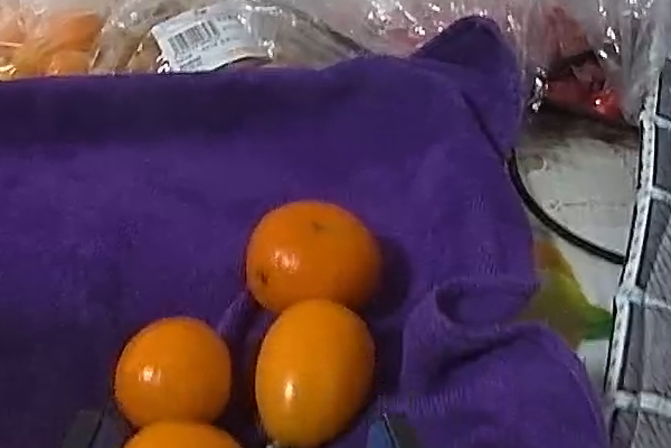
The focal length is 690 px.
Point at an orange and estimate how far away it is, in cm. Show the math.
Position in the image: (175, 371)
Endpoints: (115, 375), (230, 367)
Size in pixels = √((230 - 115)² + (375 - 367)²) = 115 px
Real size ≈ 3.1 cm
Depth = focal length · real size / size in pixels = 690 · 3.1 / 115 = 18.6 cm
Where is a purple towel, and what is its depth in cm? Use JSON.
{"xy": [19, 224], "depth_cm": 27.5}
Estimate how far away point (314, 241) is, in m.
0.205
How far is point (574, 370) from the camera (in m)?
0.147
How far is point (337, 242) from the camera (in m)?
0.204
